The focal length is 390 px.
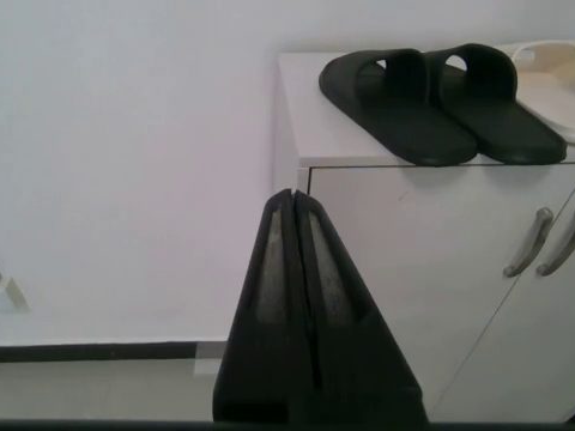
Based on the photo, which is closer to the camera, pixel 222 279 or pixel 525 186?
pixel 525 186

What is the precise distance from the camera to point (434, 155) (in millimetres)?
247

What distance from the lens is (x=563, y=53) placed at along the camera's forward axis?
352 mm

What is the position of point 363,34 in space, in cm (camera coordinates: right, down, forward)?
(8.5, -20.6, 44.8)

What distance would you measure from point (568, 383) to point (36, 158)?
766 mm

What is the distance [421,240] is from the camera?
12.51 inches

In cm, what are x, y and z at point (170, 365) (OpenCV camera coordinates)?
(-23.9, 30.5, 76.6)

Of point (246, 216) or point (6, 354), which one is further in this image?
point (6, 354)

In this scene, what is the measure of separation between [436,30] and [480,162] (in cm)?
25.6

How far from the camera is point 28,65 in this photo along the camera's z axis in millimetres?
413

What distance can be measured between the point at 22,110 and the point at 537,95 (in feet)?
1.759

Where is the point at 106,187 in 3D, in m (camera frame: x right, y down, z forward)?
(-0.252, -0.039, 0.519)

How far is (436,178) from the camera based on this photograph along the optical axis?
0.278m

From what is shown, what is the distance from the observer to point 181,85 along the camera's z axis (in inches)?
17.77

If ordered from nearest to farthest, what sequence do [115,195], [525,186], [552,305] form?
[525,186] < [552,305] < [115,195]

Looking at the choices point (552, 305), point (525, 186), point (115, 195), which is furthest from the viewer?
point (115, 195)

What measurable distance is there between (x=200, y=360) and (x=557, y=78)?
727 mm

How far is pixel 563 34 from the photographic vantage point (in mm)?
482

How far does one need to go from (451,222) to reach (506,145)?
72 mm

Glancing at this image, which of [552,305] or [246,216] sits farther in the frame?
[246,216]

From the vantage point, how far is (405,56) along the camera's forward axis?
0.309 m

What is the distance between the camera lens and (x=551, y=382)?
0.531m

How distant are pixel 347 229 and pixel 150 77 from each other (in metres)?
0.303
